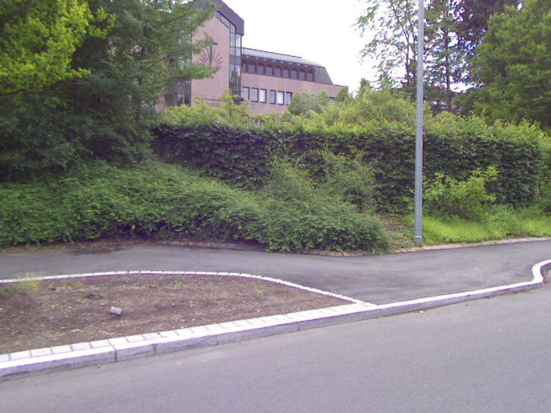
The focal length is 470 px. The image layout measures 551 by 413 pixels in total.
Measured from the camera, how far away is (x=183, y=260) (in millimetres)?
7216

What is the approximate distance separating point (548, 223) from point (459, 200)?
3.23 m

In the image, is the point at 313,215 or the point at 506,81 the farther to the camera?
the point at 506,81

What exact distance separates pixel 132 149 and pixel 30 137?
2.30 metres

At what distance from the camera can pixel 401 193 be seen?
1178 cm

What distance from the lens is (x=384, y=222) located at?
10.8 meters

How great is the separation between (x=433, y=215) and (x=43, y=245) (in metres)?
8.21

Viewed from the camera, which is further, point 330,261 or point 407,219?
point 407,219

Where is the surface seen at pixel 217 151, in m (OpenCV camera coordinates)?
(-1.48, -1.35, 11.98)

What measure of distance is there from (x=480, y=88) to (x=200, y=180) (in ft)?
73.6

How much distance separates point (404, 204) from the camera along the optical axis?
36.9 feet

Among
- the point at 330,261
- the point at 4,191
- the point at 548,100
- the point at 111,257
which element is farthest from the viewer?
the point at 548,100

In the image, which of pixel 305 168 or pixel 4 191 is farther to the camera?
pixel 305 168

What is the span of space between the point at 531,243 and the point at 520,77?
16796 mm

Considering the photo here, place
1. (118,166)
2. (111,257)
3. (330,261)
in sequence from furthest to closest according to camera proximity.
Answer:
(118,166), (330,261), (111,257)

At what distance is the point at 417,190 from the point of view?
11.0 m

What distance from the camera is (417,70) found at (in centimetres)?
968

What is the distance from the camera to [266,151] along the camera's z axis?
11.5 metres

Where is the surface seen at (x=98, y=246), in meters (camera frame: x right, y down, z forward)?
(-3.17, 0.68, 8.46)

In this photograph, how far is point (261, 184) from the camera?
1079 cm

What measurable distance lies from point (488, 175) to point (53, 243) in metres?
9.69

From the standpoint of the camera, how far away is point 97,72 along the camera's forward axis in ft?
32.4

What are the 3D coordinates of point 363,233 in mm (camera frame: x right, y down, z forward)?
(1633, 477, 8874)
